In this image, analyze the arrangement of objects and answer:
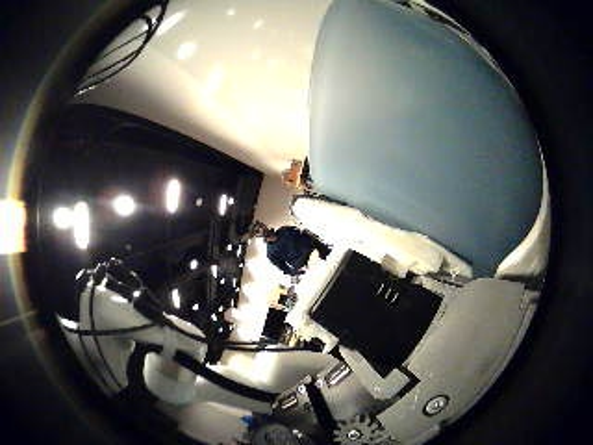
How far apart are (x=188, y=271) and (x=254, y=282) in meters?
4.057

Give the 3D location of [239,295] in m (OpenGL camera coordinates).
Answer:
(-2.862, -3.989, -6.603)

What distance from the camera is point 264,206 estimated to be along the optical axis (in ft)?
17.514

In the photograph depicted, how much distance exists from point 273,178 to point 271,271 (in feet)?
13.386

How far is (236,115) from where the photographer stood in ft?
4.054

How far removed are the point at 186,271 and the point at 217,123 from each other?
3.320m

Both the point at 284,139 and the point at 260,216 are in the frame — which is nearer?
the point at 284,139

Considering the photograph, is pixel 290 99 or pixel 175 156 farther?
pixel 175 156

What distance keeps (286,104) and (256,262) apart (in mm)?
6378

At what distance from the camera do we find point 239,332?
6096 mm

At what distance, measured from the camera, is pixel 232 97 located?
91.7 centimetres

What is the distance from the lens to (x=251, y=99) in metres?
0.940

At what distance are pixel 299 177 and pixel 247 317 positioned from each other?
774.8cm

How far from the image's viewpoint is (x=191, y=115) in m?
1.216

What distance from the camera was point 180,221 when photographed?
250.5 cm

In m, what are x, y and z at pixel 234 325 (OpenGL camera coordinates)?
(-3.308, -5.810, -6.278)

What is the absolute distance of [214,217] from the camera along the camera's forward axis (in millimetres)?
3401

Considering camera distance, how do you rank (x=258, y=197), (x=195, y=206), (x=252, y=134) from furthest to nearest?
1. (x=258, y=197)
2. (x=195, y=206)
3. (x=252, y=134)

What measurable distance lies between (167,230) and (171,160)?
4.495 feet

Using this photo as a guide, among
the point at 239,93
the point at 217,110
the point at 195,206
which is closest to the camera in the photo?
the point at 239,93

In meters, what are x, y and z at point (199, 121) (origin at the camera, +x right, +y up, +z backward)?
(-1.229, 1.257, -1.372)

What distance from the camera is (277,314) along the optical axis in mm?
2220

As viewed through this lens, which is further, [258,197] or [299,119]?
[258,197]
